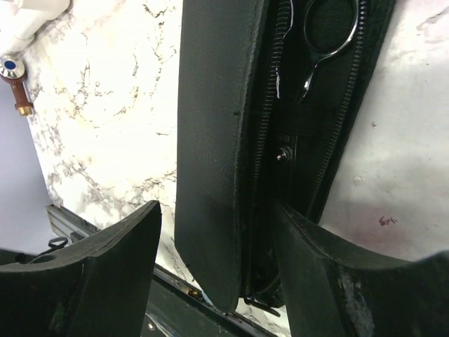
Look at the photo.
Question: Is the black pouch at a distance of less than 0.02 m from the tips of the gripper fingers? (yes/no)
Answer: no

